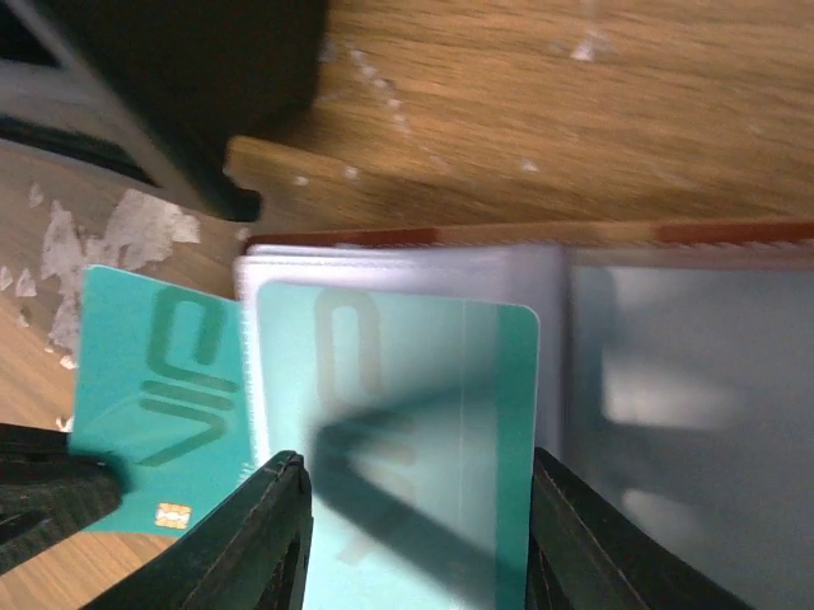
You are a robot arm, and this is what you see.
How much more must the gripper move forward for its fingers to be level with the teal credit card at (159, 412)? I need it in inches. Roughly 0.8 inches.
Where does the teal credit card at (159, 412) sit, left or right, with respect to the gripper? The teal credit card at (159, 412)? left.
